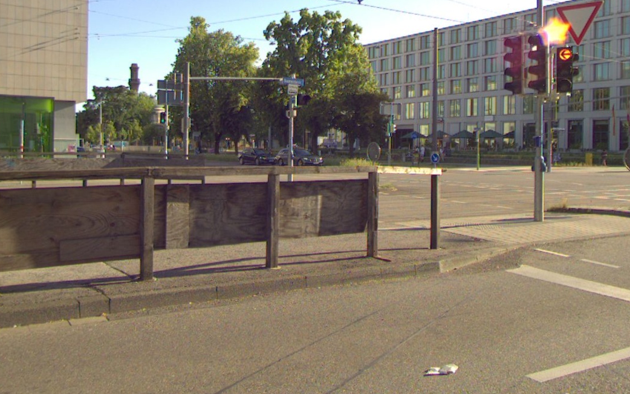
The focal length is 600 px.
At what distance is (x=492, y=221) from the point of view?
10932mm

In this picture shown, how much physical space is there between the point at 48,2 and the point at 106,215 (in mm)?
35903

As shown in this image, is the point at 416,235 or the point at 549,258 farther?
the point at 416,235

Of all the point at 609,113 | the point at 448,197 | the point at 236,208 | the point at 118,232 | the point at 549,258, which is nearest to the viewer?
the point at 118,232

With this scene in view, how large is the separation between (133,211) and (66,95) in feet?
115

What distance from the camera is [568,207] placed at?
13762 mm

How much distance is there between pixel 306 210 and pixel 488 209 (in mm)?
7585

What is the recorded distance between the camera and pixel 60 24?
3638 centimetres

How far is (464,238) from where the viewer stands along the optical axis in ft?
29.3

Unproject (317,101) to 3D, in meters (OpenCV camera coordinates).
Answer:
(0.16, -9.49, 61.33)

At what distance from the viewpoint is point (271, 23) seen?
65.1 m

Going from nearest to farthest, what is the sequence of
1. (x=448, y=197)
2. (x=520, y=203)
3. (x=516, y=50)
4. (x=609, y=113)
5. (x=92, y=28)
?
1. (x=516, y=50)
2. (x=520, y=203)
3. (x=448, y=197)
4. (x=92, y=28)
5. (x=609, y=113)

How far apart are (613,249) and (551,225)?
182 centimetres

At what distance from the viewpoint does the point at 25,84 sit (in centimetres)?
3552

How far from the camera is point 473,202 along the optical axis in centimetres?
1527

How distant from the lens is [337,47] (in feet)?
210

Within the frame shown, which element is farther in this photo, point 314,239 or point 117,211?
point 314,239

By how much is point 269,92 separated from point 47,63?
116 feet

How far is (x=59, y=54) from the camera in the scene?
36489 mm

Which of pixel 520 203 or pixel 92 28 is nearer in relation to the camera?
pixel 520 203

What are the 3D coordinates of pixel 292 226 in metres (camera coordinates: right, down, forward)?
(-0.26, 0.31, 6.69)

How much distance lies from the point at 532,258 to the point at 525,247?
2.22 feet

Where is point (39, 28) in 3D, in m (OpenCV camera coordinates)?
(-17.41, -10.18, 35.64)
